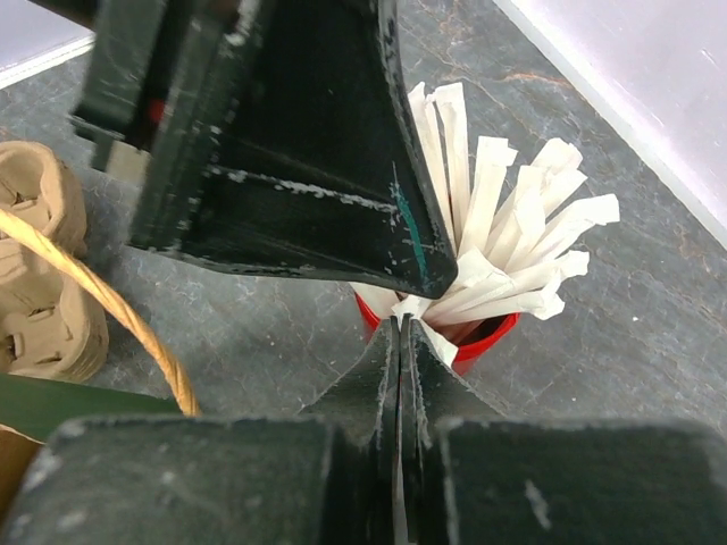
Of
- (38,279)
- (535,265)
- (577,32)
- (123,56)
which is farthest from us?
(577,32)

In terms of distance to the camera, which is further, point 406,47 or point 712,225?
point 406,47

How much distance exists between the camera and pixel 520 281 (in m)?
0.239

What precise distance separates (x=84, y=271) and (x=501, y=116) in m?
0.487

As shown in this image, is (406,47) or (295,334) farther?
(406,47)

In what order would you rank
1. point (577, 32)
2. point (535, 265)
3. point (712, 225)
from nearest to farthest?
point (535, 265)
point (712, 225)
point (577, 32)

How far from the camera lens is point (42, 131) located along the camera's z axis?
52.9 cm

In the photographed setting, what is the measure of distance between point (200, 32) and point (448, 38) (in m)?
0.530

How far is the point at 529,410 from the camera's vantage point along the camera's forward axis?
407mm

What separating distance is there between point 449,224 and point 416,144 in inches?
5.83

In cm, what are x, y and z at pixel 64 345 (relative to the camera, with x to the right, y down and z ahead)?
(-23.8, 5.9, 41.3)

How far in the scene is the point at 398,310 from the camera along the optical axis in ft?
0.882

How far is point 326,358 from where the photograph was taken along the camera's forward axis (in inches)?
17.01

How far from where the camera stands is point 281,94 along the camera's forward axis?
104 millimetres

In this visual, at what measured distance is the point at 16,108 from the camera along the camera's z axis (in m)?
0.540

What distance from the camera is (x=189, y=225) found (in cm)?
10.7

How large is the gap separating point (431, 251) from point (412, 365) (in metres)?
0.044

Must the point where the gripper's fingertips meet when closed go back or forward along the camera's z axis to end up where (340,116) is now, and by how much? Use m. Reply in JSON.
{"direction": "back", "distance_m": 0.039}

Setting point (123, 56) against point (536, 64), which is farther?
point (536, 64)

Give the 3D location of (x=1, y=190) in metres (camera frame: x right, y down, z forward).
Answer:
(-0.311, -0.071, 0.451)

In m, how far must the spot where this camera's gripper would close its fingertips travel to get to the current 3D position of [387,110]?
0.067

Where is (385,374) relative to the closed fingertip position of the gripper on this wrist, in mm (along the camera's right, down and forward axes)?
(-7, 3, -51)

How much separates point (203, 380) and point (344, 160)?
36.1 cm

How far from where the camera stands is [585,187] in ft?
1.560

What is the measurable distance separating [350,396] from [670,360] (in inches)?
16.98

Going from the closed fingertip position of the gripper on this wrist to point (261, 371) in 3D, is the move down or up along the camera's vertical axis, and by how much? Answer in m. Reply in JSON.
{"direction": "down", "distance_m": 0.068}

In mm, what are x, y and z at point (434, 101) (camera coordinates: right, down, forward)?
(37, -89, 254)
